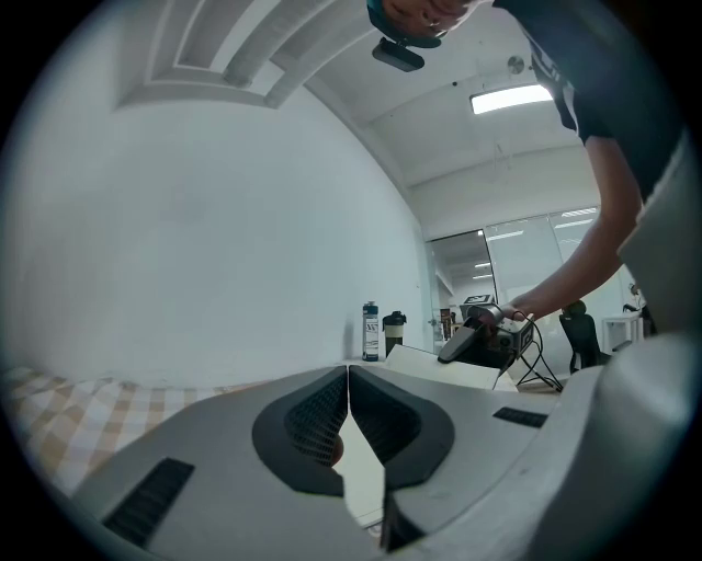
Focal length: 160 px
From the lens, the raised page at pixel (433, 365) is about 237 mm away.
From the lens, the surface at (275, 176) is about 544 mm away.
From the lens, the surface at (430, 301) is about 2149 mm away.
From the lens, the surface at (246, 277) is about 425 mm away.
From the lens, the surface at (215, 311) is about 345 mm away.
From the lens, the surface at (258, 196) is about 481 mm away.
